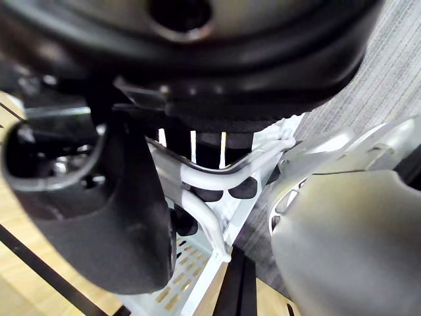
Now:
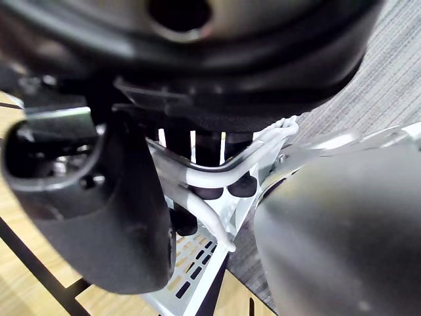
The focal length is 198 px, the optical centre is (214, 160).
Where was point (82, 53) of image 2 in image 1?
on the gripper
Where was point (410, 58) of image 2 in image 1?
[400, 41]
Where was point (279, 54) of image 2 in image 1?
on the gripper
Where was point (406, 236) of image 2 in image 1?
out of view
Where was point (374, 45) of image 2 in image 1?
hidden
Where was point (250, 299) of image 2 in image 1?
[291, 306]
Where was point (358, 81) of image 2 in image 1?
hidden
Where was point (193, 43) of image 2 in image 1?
on the gripper
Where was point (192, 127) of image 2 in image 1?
on the gripper
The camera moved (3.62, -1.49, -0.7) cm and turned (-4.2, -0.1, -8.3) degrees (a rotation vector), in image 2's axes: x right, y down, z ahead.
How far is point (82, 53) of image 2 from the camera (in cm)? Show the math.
In image 1: it moves with the camera, so can't triangulate
Depth ≈ 4.0 cm
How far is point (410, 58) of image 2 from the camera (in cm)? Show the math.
In image 1: (400, 41)
Lens distortion: too large to triangulate
Depth ≈ 50.7 cm
